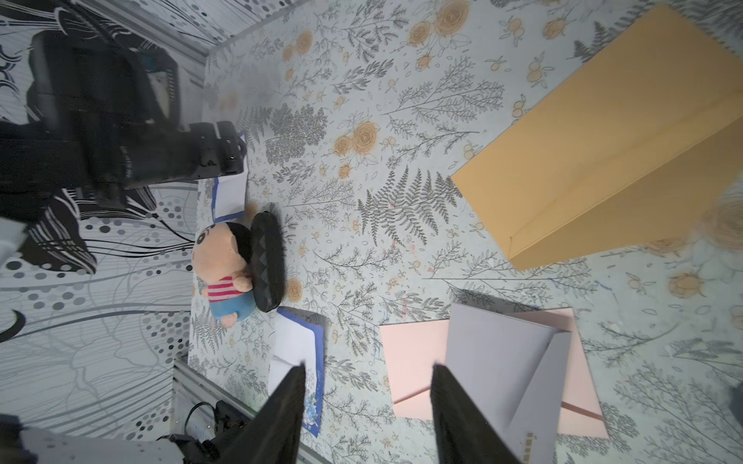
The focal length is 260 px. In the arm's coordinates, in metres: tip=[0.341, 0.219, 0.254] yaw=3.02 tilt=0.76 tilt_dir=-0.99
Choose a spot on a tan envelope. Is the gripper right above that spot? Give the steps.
Tan envelope: at (603, 161)
Spot straight below the gripper: (479, 296)
Offset right in the picture ≈ 0.112 m
Offset up in the picture ≈ 0.128 m
Picture right, in the arm's axes = (cos(yaw), sin(yaw)) = (cos(3.02), sin(3.02)) = (-0.993, 0.121)
Picture up, in the arm's axes = (-sin(yaw), cos(yaw)) = (-0.121, -0.993)
Move = offset right × picture right + offset up × picture up = 0.112 × (-0.993, 0.121) + 0.128 × (-0.121, -0.993) = (-0.127, -0.114) m
Goal = tip + move = (0.341, 0.219) + (-0.127, -0.114) = (0.214, 0.105) m
Distance to move = √((-0.127)² + (-0.114)²) = 0.171 m
Lined up (within 0.02 m)? 0.171 ≥ 0.02, so no
